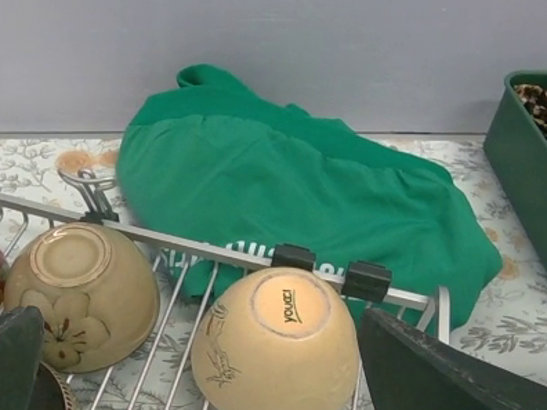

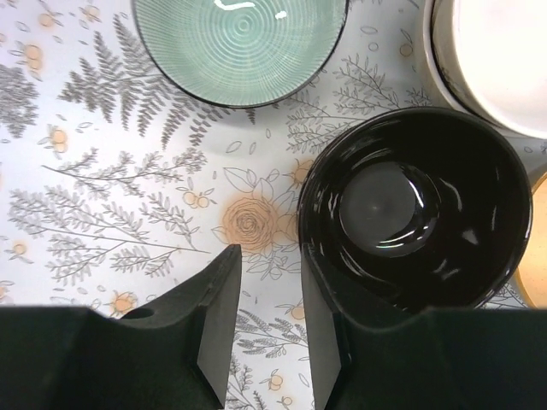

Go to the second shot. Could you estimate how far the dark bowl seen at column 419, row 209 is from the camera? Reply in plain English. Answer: The z-distance from the camera to the dark bowl seen at column 419, row 209 is 203 mm.
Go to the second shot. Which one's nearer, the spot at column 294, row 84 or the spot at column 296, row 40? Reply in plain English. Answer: Of the two, the spot at column 294, row 84 and the spot at column 296, row 40, the one nearest the camera is the spot at column 294, row 84.
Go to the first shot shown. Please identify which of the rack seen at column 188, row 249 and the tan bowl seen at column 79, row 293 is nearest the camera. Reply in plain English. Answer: Comparing the rack seen at column 188, row 249 and the tan bowl seen at column 79, row 293, the smaller distance from the camera belongs to the tan bowl.
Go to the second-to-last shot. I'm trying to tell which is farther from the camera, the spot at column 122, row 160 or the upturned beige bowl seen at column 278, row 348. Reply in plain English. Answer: Between the upturned beige bowl seen at column 278, row 348 and the spot at column 122, row 160, the one that lies farther from the camera is the spot at column 122, row 160.
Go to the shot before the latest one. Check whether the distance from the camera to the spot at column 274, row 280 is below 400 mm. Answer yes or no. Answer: yes
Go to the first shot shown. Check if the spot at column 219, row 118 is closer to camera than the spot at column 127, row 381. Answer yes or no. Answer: no
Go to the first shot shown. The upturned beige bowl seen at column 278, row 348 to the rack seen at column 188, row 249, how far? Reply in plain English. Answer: The rack seen at column 188, row 249 lies at a distance from the upturned beige bowl seen at column 278, row 348 of about 124 mm.
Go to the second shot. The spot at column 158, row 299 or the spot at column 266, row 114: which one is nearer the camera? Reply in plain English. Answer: Of the spot at column 158, row 299 and the spot at column 266, row 114, the shallower in depth is the spot at column 158, row 299.
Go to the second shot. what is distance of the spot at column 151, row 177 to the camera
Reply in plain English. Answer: The distance between the lens and the spot at column 151, row 177 is 244 mm.
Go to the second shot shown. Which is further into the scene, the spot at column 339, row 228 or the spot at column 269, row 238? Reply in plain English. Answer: Seen from the camera, of the spot at column 339, row 228 and the spot at column 269, row 238 the further one is the spot at column 269, row 238.
